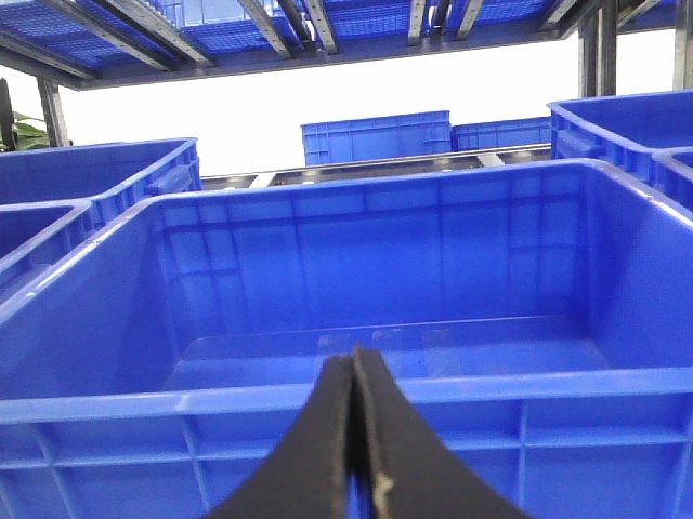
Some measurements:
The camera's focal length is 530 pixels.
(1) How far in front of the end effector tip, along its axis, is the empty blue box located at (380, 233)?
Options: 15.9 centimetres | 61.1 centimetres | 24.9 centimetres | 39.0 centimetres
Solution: 39.0 centimetres
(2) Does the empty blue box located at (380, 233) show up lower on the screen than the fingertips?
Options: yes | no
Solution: no
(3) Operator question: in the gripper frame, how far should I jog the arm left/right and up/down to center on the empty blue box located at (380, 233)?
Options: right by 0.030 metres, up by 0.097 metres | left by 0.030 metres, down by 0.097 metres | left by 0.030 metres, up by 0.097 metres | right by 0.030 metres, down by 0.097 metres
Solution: right by 0.030 metres, down by 0.097 metres
